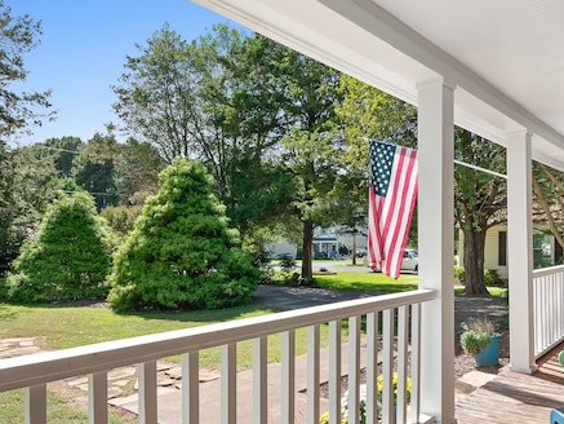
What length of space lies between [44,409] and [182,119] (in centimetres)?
991

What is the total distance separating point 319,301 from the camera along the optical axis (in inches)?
375

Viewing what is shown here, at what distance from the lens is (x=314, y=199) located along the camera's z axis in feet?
33.9

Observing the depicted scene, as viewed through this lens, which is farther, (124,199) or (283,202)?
(283,202)

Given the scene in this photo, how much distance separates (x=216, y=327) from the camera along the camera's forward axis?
1.40 metres

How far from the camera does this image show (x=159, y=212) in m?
8.54

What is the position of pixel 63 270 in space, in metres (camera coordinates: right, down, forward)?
(-3.48, 0.96, 7.50)

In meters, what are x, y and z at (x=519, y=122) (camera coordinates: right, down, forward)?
(1.83, -0.69, 3.35)

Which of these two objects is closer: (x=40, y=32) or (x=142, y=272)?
(x=40, y=32)

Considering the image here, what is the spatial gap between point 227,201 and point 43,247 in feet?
15.6

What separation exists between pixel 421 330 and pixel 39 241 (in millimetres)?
6322

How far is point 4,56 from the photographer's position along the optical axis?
21.1 feet

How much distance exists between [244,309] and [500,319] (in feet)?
15.1

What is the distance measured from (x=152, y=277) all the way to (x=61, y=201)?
1.98 m

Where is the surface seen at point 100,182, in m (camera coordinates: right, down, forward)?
(-3.16, -0.49, 8.21)

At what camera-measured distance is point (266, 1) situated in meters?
1.77

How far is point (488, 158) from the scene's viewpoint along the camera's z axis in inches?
319

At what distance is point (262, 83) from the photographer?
39.3 feet

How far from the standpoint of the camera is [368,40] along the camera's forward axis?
2047mm

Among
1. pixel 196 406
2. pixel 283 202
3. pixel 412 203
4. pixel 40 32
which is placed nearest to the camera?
pixel 196 406

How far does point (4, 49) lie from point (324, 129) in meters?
6.66

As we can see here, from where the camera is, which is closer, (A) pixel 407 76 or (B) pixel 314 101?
(A) pixel 407 76

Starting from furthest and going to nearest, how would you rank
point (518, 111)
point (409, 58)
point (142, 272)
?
point (142, 272) > point (518, 111) > point (409, 58)
